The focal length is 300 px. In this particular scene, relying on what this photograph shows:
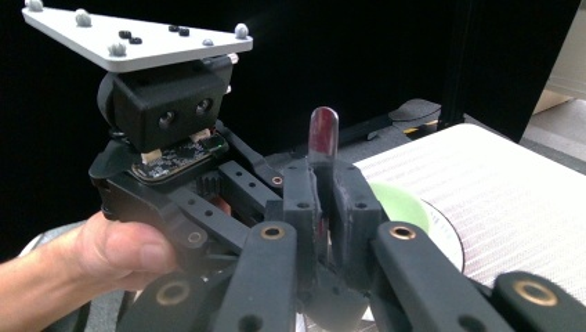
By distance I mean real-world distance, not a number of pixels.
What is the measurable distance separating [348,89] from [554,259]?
1279 millimetres

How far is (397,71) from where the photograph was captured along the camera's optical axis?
5.129 ft

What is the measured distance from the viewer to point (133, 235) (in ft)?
0.415

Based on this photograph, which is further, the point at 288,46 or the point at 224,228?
the point at 288,46

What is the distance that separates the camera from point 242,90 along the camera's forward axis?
1285 millimetres

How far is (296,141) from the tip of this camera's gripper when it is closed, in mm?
1419

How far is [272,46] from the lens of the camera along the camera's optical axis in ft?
4.074

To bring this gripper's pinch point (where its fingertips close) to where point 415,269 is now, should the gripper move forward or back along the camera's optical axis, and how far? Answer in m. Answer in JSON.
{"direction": "back", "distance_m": 0.054}

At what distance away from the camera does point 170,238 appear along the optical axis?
0.118 metres

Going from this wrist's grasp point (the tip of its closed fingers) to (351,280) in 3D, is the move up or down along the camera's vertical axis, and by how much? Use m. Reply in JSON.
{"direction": "down", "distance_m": 0.023}

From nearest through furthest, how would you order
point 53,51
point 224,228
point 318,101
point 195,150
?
point 224,228 → point 195,150 → point 53,51 → point 318,101

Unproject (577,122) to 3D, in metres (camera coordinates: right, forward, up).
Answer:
(1.488, 1.560, 0.222)

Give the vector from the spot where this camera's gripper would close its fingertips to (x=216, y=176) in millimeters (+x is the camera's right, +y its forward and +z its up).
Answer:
(-46, 36, 1)

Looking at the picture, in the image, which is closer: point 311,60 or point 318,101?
point 311,60

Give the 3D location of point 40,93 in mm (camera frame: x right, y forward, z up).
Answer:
(-864, 1024, 246)

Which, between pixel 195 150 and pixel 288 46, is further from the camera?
pixel 288 46

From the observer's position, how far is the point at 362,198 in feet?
0.265

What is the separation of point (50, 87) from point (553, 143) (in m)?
2.170

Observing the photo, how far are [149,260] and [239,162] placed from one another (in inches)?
2.48

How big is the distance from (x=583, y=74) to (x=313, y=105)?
1145mm

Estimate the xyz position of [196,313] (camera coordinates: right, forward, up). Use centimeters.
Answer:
(-1.6, 5.0, -2.5)

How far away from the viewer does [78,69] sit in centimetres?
103.1

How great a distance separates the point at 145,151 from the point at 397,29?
1569mm

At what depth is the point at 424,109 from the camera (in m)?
1.704

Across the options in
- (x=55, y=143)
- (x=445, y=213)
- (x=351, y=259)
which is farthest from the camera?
(x=55, y=143)

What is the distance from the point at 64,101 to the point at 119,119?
121.1 cm

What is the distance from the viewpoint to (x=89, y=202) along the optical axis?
4.167ft
